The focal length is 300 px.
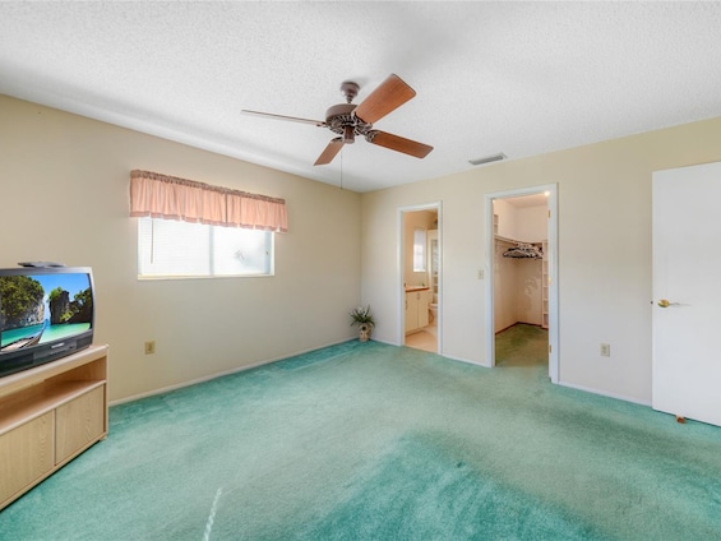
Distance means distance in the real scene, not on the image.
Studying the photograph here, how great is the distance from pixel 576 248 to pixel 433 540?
298 cm

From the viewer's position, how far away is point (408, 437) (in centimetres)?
221

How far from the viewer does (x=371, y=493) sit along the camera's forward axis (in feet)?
5.48

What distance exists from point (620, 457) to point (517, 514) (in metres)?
1.02

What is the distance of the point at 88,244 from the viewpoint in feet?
8.77

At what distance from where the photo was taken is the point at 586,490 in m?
1.64

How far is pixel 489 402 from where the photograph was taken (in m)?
2.74

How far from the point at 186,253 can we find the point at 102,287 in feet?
2.58

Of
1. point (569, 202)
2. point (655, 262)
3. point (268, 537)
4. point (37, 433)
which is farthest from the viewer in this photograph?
point (569, 202)

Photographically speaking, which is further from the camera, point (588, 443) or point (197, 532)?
point (588, 443)

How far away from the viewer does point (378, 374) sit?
349 cm

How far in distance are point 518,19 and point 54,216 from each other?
3.56 metres

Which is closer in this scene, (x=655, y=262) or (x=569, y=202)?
(x=655, y=262)

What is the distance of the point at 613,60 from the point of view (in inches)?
69.2

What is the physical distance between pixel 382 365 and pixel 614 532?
2.59m

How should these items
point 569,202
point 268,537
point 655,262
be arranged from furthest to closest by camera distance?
point 569,202 > point 655,262 > point 268,537

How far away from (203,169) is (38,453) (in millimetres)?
2671

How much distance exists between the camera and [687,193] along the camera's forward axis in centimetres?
238

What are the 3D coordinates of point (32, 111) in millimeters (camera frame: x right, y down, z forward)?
(-2555, -1245, 2438)

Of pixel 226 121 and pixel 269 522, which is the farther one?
pixel 226 121

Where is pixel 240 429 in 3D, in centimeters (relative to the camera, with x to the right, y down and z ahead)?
(-93, 124, 237)

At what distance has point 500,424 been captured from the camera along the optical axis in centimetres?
236

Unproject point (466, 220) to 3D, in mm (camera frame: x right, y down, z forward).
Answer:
(1430, -676, 3904)
